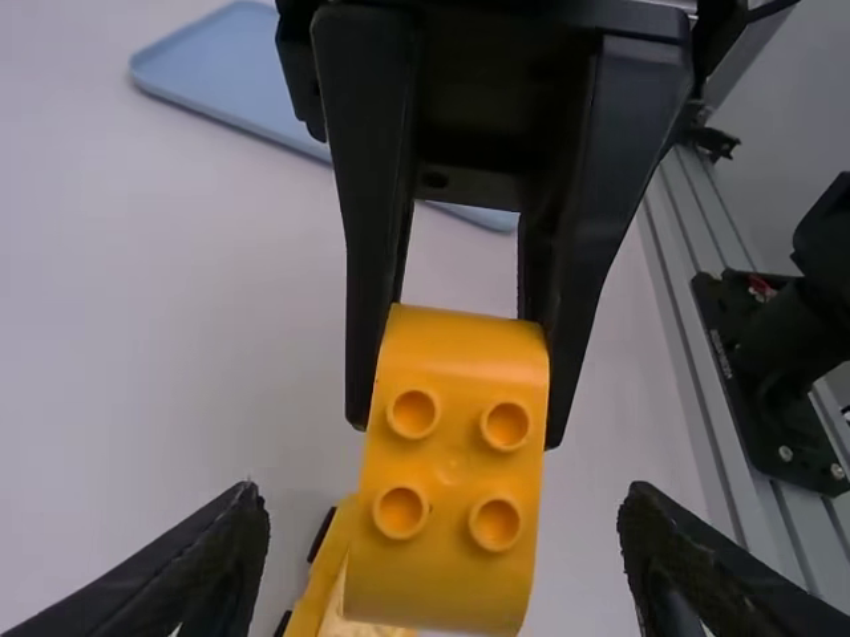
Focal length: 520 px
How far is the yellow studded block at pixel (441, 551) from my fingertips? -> Approx. 0.4 in.
